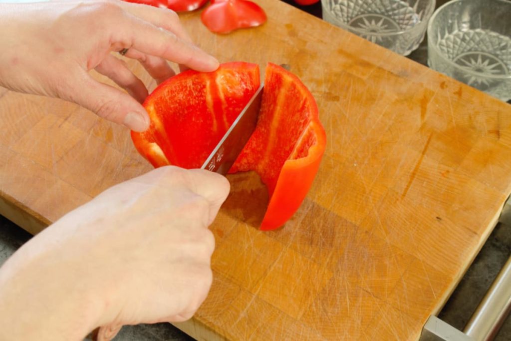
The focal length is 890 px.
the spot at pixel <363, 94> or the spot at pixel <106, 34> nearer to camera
the spot at pixel <106, 34>
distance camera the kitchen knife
approximately 63.5 centimetres
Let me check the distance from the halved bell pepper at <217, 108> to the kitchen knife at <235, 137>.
approximately 3.4 centimetres
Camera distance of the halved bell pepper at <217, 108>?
approximately 65.7 centimetres
